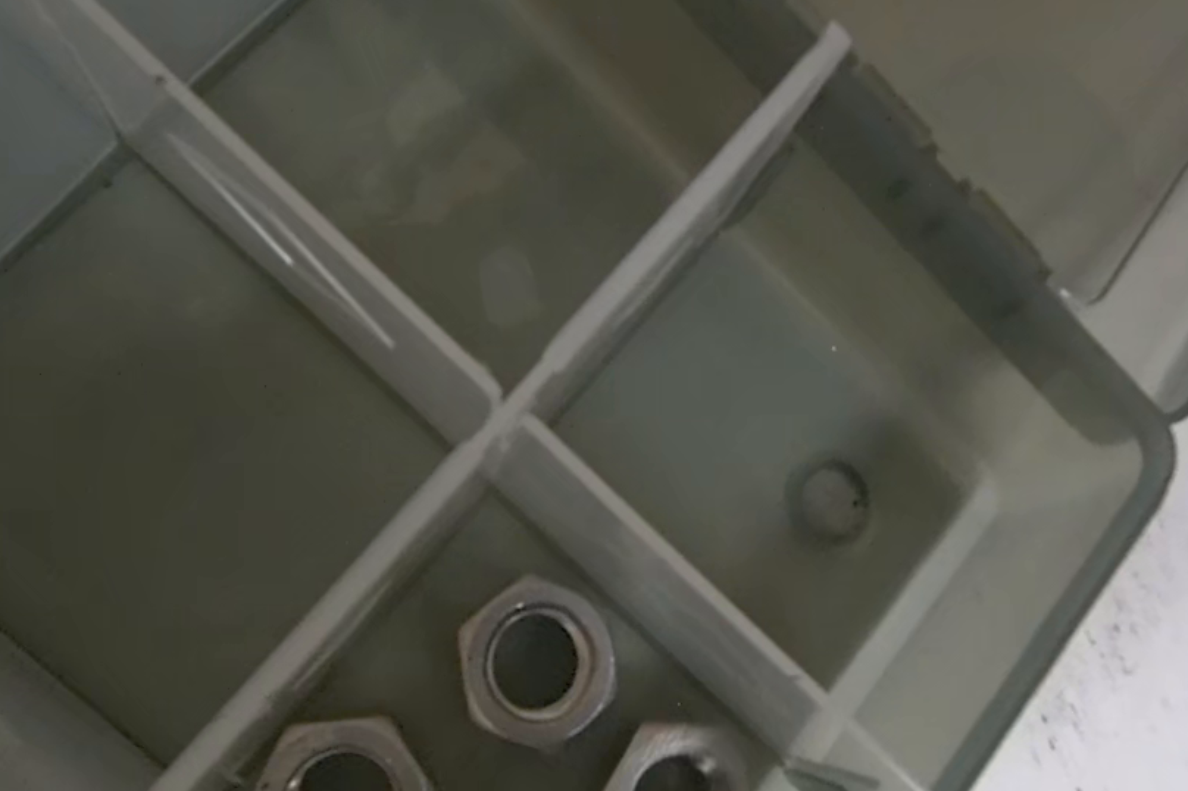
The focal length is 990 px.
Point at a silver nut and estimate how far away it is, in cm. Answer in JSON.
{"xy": [532, 640], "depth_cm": 16.1}
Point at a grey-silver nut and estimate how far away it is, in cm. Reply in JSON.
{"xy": [680, 787], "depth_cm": 16.6}
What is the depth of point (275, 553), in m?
0.15
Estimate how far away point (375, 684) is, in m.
0.16
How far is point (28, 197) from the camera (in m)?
0.14
